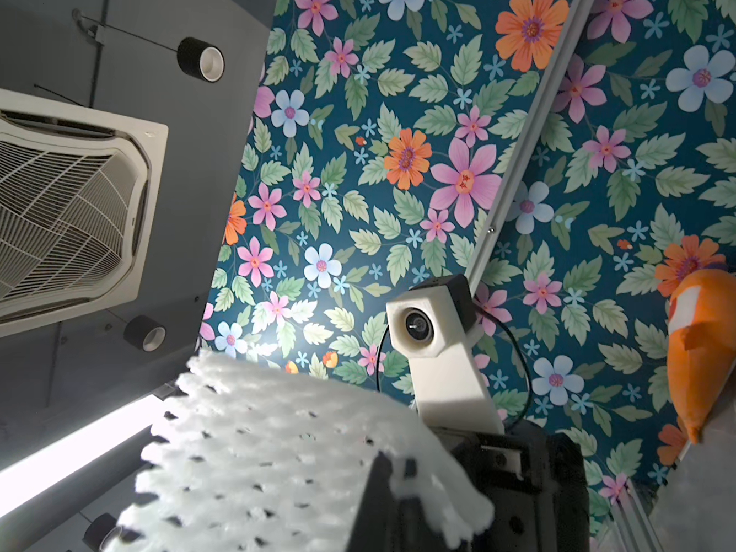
(1) Give me the range from the camera to the point at <593, 182>. I need it in m.
Solution: around 0.599 metres
(2) Do you think the point at <579, 11> or the point at <71, 16> is closer to the camera?
Solution: the point at <579, 11>
(3) Which is nearer in depth, the point at <60, 235> or the point at <304, 100>?
Solution: the point at <304, 100>
(4) How far are the point at <403, 96> and the point at <579, 11> from each other? I need it in m.
Solution: around 0.297 metres
